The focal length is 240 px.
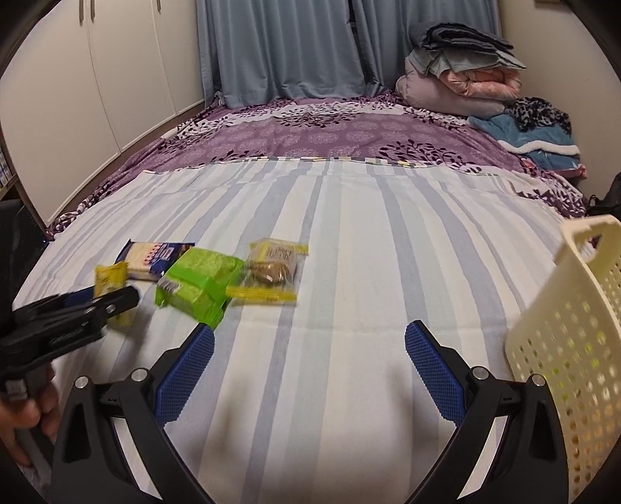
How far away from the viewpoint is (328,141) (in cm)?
65.3

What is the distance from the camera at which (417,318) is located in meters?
0.165

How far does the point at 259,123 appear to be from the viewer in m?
0.851

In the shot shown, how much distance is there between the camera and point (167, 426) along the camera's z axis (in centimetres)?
11.4

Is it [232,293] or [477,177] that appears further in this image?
[477,177]

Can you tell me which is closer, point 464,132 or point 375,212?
point 375,212

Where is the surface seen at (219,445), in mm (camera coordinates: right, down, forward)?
(-57, 121, 108)

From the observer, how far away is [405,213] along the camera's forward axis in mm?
269

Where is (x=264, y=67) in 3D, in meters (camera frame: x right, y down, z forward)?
(-0.250, -1.051, 1.012)

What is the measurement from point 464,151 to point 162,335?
2.831 feet

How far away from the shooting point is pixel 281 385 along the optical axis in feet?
0.458

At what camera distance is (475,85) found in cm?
68.9

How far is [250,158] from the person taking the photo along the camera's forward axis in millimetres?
594

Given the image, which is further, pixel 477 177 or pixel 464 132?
pixel 464 132

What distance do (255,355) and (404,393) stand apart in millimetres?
105

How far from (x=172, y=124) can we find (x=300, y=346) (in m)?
1.293

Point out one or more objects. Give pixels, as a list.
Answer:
- cream basket [575, 349]

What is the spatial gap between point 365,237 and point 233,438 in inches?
8.31
